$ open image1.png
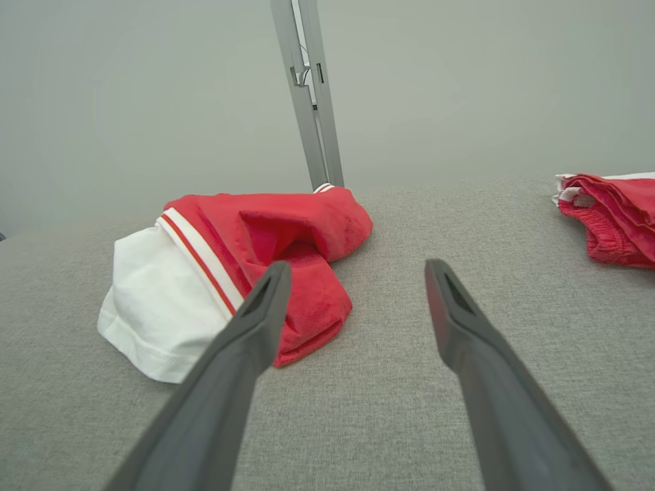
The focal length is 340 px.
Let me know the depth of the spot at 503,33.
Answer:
56.8 centimeters
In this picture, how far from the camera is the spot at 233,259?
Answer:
23.4 centimeters
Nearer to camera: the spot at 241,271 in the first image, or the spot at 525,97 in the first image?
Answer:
The spot at 241,271 in the first image
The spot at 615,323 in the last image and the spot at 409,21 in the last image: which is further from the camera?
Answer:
The spot at 409,21 in the last image
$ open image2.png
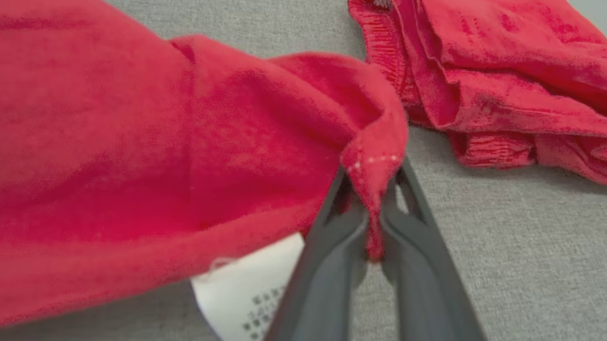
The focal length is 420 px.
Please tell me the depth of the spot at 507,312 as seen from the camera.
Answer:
15.0 centimeters
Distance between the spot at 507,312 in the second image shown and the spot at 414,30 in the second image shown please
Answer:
12.0 centimeters
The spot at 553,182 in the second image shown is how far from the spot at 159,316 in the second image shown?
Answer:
17.1 centimeters
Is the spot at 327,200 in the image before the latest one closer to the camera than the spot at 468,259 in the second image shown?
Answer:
Nope
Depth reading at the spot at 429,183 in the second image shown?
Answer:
17.6 centimeters
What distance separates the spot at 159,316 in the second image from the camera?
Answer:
13.5 centimeters
